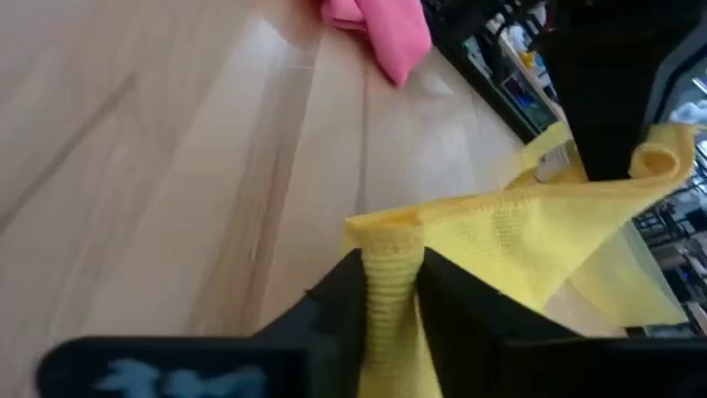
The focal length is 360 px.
Imagine the robot picked up the pink towel at (389, 18) and placed it at the cloth at (528, 236). Would it have moved the object closer to the camera or farther from the camera? -> closer
Determine if the pink towel at (389, 18) sits right or left of the cloth at (528, 236) in the picture. -> left
Should the gripper go up or down in the frame to approach the pink towel at (389, 18)? -> up
